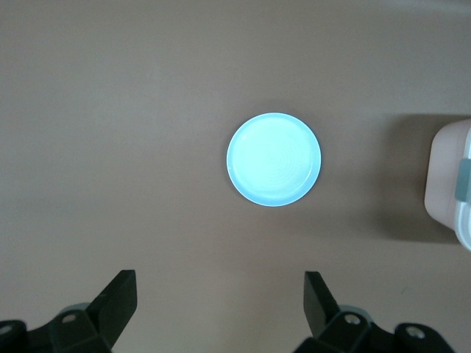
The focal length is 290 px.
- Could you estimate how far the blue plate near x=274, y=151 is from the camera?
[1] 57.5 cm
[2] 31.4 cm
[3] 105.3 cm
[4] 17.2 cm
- 1
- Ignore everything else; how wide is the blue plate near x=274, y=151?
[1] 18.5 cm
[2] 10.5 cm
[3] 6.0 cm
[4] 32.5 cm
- 1
